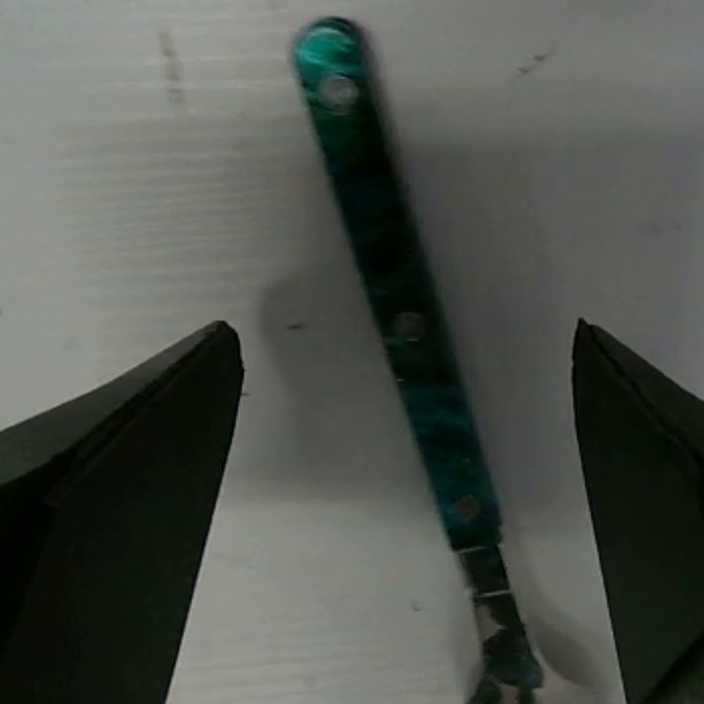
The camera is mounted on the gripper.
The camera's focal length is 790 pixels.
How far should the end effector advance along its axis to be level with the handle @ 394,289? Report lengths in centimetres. 1.0 cm
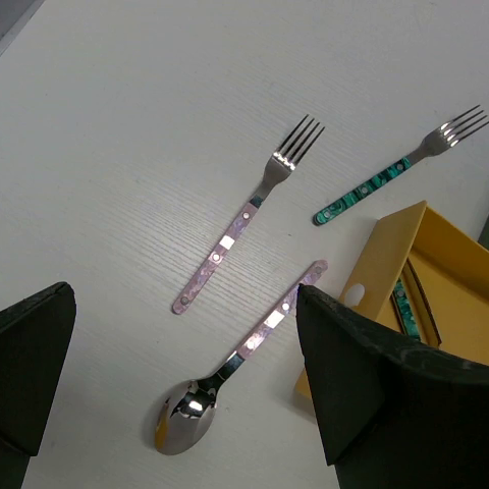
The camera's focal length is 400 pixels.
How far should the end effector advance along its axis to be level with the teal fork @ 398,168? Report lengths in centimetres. 22.4 cm
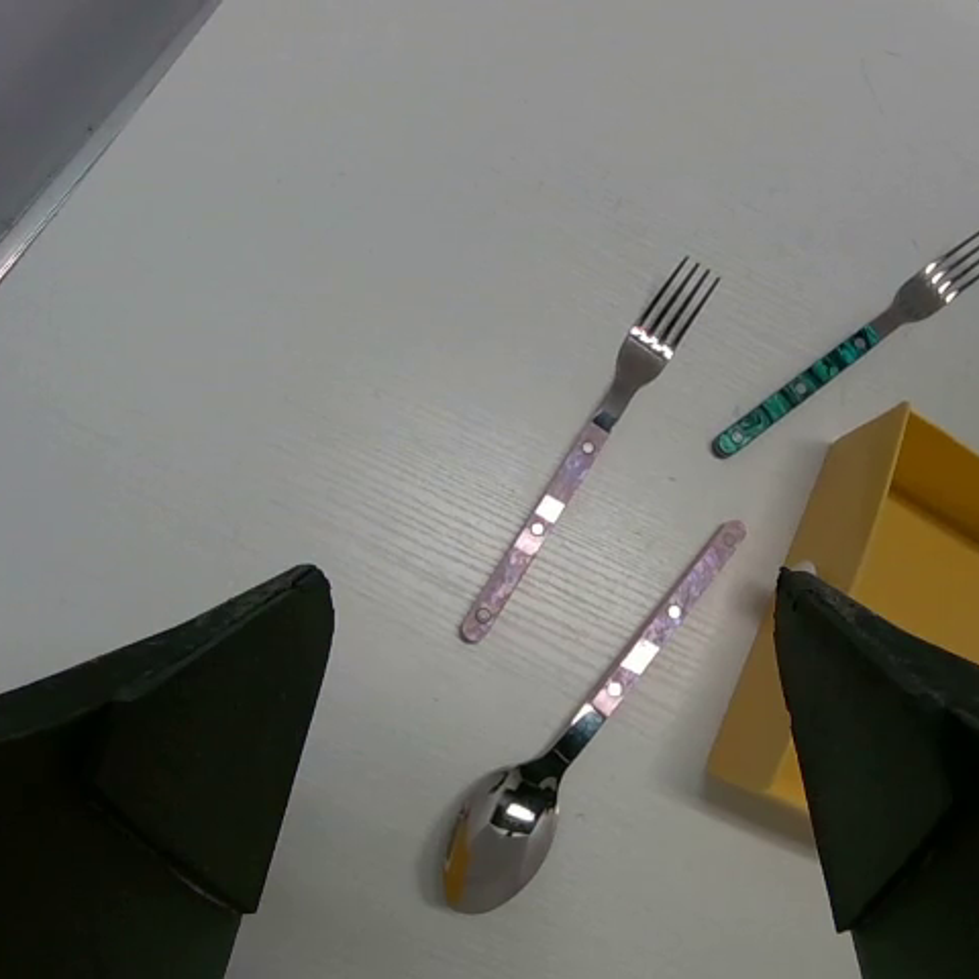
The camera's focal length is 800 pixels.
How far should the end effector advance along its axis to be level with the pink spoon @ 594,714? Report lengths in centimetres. 6.9 cm
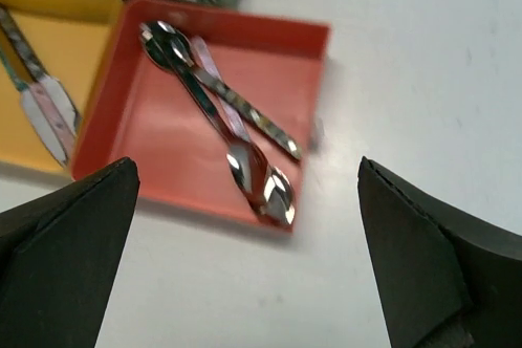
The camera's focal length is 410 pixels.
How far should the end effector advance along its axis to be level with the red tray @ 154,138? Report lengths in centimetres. 16.6 cm
